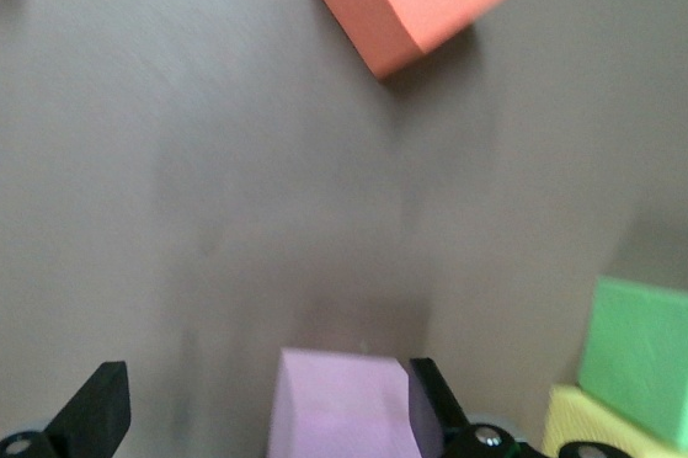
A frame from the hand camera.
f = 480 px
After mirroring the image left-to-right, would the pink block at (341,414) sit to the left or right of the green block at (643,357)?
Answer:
right
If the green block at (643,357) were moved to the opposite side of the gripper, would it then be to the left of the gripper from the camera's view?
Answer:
yes
